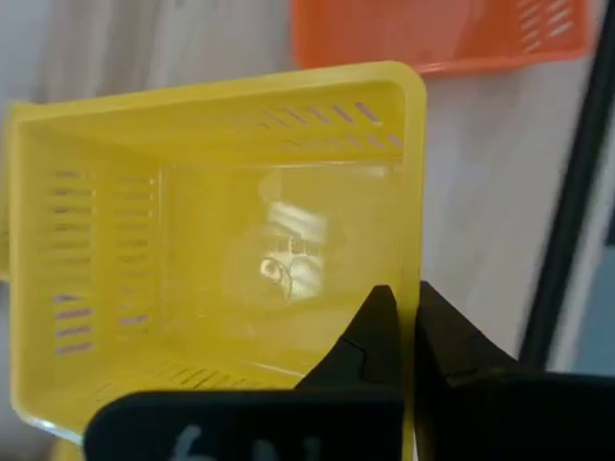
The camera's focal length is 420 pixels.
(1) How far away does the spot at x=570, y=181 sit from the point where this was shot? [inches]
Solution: 11.0
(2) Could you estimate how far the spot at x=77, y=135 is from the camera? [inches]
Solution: 6.5
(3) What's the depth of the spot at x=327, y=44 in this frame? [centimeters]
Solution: 26.8
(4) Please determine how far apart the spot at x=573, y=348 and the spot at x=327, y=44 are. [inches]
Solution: 11.4
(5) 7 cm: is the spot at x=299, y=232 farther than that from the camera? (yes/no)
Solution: yes
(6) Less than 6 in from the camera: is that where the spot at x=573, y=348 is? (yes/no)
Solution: no
